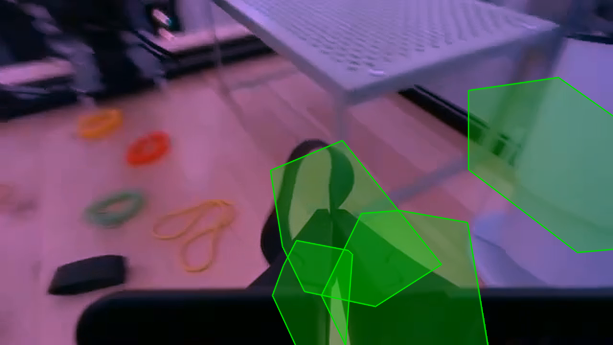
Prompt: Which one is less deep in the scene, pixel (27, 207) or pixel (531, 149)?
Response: pixel (531, 149)

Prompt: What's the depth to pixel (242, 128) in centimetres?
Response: 41.8 cm

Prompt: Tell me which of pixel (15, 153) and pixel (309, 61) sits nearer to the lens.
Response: pixel (309, 61)

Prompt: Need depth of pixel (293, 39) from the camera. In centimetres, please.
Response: 24.7 cm

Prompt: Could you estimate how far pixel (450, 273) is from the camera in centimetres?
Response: 26.7 cm

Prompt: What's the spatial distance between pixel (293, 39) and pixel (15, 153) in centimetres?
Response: 37.9 cm

